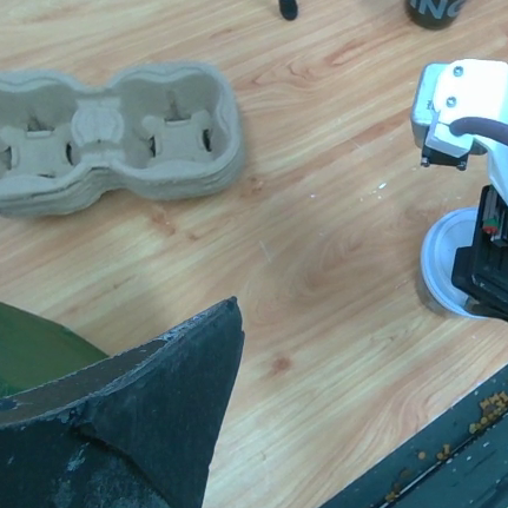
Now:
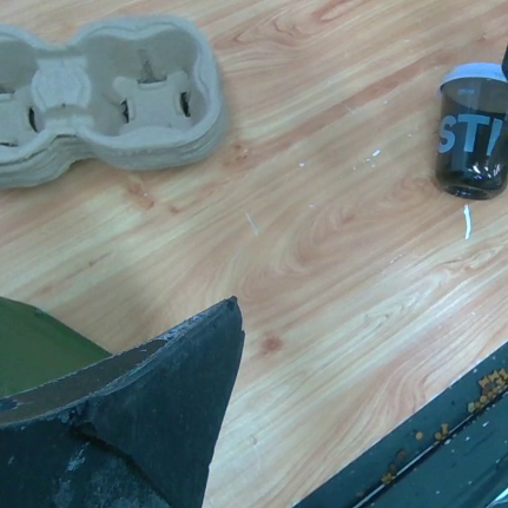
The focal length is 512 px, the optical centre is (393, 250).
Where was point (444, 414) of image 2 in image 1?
[446, 434]
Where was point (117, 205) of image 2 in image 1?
[141, 232]
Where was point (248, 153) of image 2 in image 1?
[262, 185]
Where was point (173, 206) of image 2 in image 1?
[193, 234]
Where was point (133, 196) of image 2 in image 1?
[156, 224]
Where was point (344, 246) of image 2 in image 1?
[352, 272]
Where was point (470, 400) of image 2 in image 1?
[472, 421]
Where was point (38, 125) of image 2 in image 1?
[74, 159]
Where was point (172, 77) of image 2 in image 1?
[196, 115]
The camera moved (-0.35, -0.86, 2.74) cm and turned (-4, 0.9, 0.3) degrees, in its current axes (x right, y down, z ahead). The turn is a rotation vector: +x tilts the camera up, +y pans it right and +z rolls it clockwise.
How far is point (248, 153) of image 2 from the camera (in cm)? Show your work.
Same point in image 1: (262, 185)
Lens distortion: small
Corrected for the turn = (262, 185) rotated by (4, -0.9, -0.3) degrees = (251, 149)
Parallax in y = 149 − 153 = -4 px, too small to triangulate
Estimated depth ≈ 45.5 cm
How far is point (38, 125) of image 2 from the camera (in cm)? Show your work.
Same point in image 1: (74, 159)
Lens distortion: too large to triangulate
Estimated depth ≈ 37.2 cm
